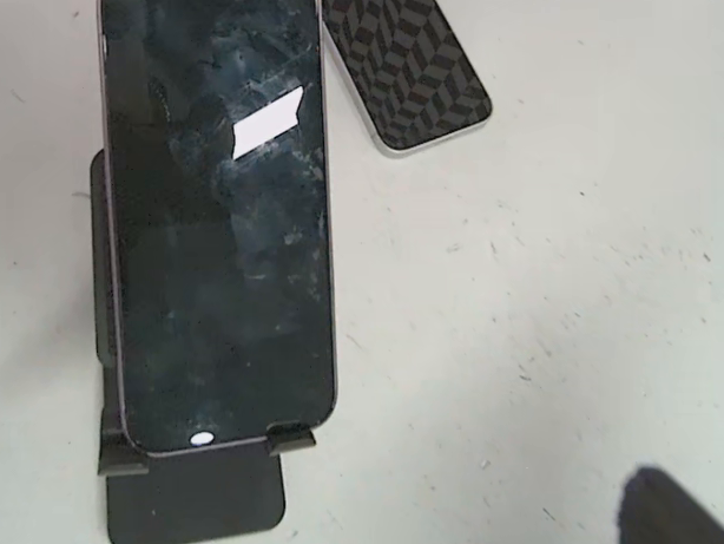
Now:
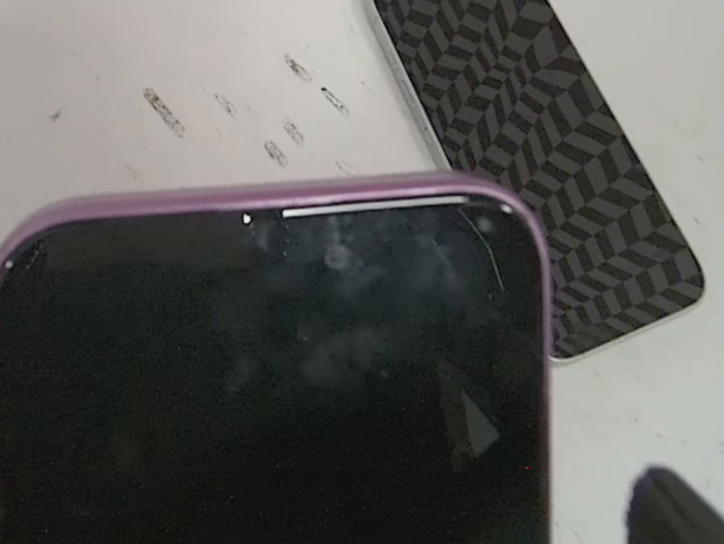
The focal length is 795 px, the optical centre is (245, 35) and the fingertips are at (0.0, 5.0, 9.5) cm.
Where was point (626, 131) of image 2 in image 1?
[442, 11]
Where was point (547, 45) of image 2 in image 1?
out of view
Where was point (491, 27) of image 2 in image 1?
out of view
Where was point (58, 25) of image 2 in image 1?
out of view
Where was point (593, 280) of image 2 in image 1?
[424, 108]
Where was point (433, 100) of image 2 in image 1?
[325, 1]
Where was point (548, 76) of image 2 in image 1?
out of view
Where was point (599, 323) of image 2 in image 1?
[425, 132]
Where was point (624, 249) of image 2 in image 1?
[446, 94]
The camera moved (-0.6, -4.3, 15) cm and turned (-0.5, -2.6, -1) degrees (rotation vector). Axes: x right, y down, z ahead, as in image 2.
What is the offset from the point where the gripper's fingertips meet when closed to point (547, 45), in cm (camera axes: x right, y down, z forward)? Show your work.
In image 1: out of view, so can't triangulate
Depth ≈ 31.6 cm
Right of the camera = (x − centre x) × depth / focal length = (547 − 245) × 31.6 / 795 = 12.0 cm
Down from the camera = (y − centre y) × depth / focal length = (45 − 35) × 31.6 / 795 = 0.4 cm
From the fingertips = (right, down, depth) − fingertips = (12.0, 0.4, 31.6) − (0.0, 5.0, 9.5) = (12.0, -4.6, 22.1) cm
If I closed now, would that point be between the fingertips? no
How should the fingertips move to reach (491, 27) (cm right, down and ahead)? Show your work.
In image 1: out of view, so can't triangulate
Depth ≈ 31.7 cm
Right of the camera = (x − centre x) × depth / focal length = (491 − 245) × 31.7 / 795 = 9.8 cm
Down from the camera = (y − centre y) × depth / focal length = (27 − 35) × 31.7 / 795 = -0.3 cm
From the fingertips = (right, down, depth) − fingertips = (9.8, -0.3, 31.7) − (0.0, 5.0, 9.5) = (9.8, -5.3, 22.2) cm
If I closed now, would that point be between the fingertips? no
